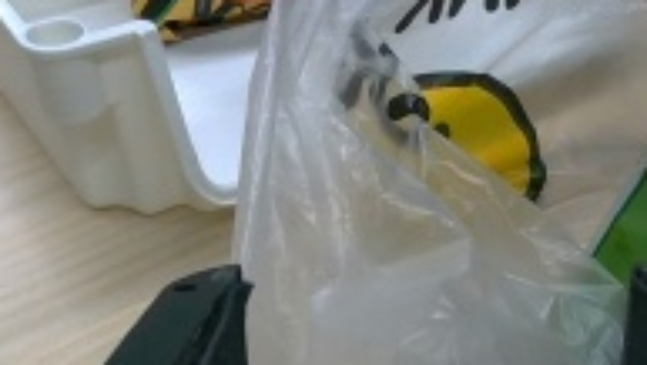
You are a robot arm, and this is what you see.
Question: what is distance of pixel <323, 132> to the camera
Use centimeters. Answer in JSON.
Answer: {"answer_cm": 17.6}

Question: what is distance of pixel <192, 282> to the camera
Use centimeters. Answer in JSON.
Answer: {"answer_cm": 9.8}

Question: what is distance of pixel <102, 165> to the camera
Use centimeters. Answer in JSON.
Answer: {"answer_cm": 25.3}

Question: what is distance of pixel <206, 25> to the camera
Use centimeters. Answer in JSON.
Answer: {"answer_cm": 36.0}

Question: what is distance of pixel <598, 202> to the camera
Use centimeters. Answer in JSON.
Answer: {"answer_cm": 28.7}

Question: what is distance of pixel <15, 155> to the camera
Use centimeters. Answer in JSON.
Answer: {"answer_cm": 30.1}

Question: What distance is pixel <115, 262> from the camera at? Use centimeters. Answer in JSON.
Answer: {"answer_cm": 25.7}

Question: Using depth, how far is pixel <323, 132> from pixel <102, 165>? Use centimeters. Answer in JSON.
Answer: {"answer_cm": 10.7}

